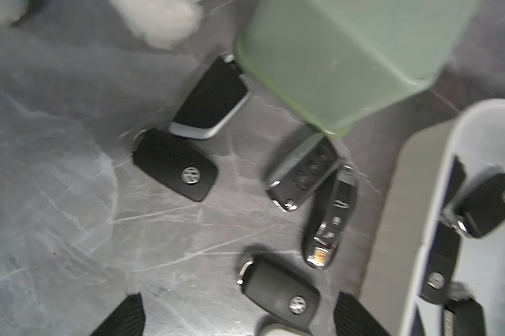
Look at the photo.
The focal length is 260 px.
how long the black car key near (x=167, y=158) is? Roughly is fine.
about 6 centimeters
Please tell me the depth of the black car key near (x=167, y=158) as seen from the camera. Roughly is fine.
about 20 centimeters
